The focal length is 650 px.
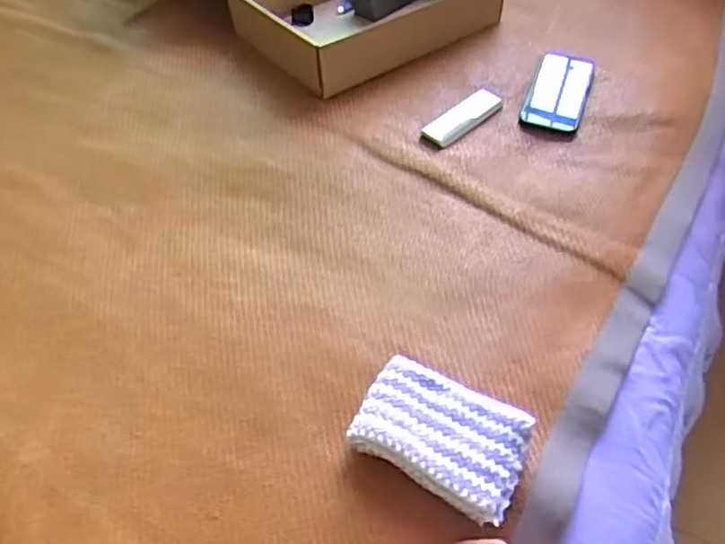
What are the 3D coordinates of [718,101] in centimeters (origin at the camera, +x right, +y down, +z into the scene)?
(48.5, -23.2, 88.0)

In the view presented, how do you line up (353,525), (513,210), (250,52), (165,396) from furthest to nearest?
1. (250,52)
2. (513,210)
3. (165,396)
4. (353,525)

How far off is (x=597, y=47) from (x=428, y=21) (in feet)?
0.85

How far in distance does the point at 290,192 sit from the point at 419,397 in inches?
12.88

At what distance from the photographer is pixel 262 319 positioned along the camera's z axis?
68.2 cm

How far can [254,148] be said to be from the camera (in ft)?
2.78

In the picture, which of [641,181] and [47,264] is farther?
[641,181]

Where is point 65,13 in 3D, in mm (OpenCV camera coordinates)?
(-497, -433, 1079)

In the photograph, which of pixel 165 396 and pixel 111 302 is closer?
pixel 165 396

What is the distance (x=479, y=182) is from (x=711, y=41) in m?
0.46

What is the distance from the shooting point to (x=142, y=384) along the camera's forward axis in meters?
0.63

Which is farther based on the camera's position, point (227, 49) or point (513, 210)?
point (227, 49)

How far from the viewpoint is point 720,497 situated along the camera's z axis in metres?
1.12

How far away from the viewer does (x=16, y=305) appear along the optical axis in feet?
2.25

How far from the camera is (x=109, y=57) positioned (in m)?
0.99

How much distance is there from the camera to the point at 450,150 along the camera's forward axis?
2.775 ft

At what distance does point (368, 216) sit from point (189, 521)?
38.9cm

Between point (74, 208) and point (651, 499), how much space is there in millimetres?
705

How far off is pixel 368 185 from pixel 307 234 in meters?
0.11

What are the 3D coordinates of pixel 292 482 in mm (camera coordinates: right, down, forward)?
(-62, 186, 571)

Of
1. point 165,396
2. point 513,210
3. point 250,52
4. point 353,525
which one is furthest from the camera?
point 250,52

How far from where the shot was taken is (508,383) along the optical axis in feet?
2.08

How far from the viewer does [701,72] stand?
90.8 cm
